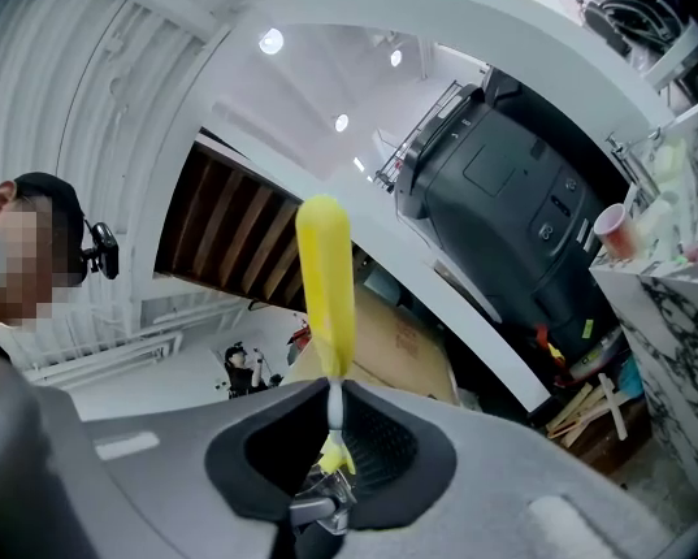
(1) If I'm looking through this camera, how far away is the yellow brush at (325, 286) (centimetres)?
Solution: 9.6
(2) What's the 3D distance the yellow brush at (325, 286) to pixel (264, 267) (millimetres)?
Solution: 2076
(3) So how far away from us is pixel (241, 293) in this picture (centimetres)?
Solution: 199.0
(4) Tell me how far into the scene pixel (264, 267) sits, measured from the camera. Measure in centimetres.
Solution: 197.0
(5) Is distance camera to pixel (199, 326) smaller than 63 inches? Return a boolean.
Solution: false
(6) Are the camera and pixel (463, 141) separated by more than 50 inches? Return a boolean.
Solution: false
